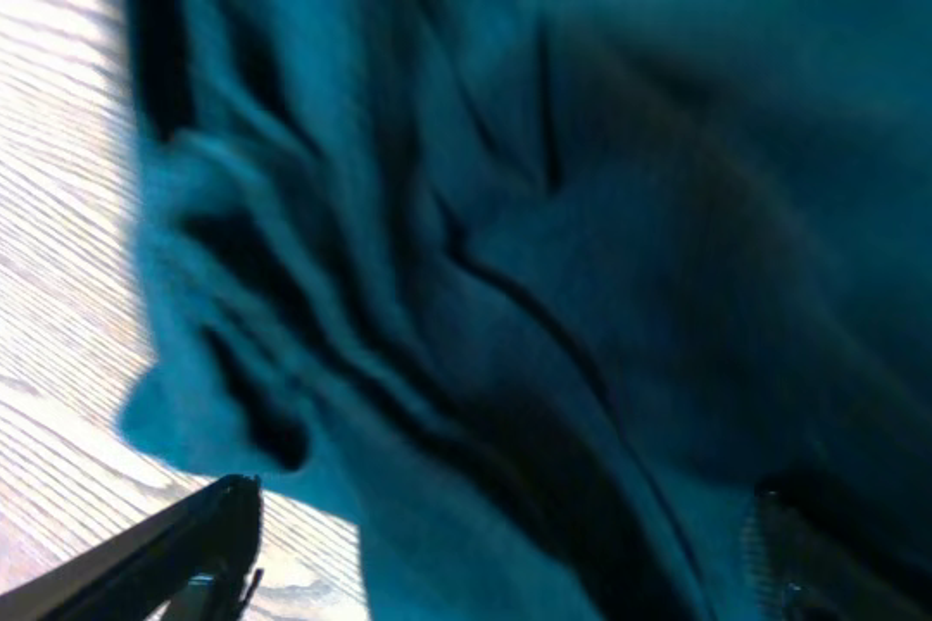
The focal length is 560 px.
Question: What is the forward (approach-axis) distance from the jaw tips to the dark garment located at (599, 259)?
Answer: roughly 43 mm

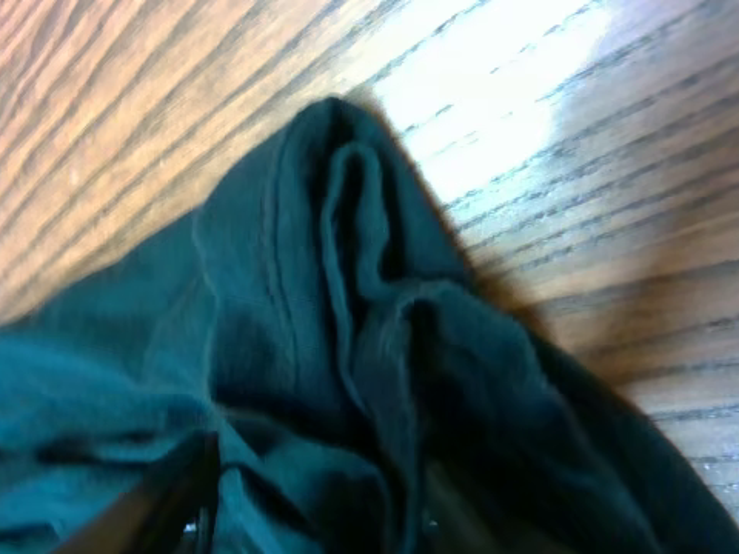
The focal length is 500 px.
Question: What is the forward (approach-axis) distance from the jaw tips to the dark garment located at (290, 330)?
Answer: roughly 12 mm

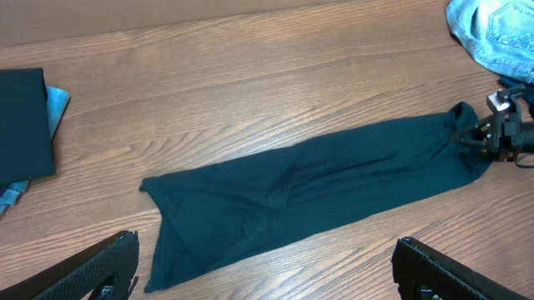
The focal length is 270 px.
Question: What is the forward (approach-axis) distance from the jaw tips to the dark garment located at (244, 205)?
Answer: roughly 312 mm

